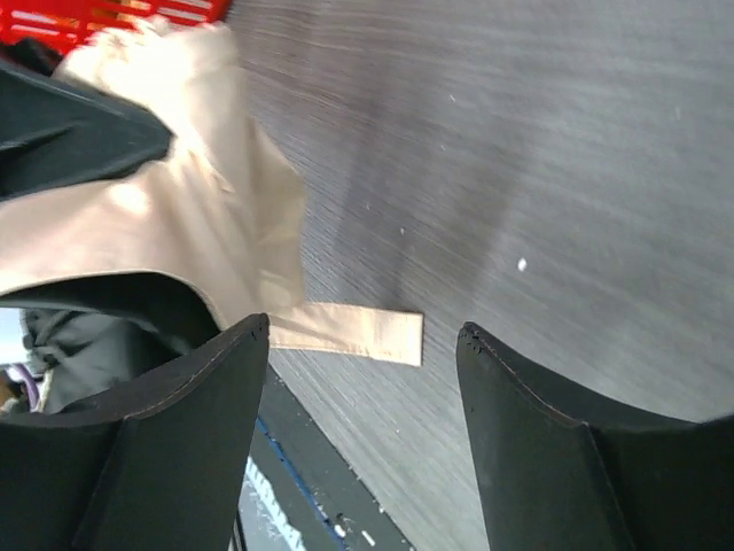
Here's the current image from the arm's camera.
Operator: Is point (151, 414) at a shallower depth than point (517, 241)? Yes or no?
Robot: yes
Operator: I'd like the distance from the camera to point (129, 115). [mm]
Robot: 169 millimetres
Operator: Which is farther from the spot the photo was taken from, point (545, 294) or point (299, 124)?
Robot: point (299, 124)
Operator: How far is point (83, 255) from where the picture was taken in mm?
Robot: 126 millimetres
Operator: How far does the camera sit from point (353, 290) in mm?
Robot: 307 millimetres
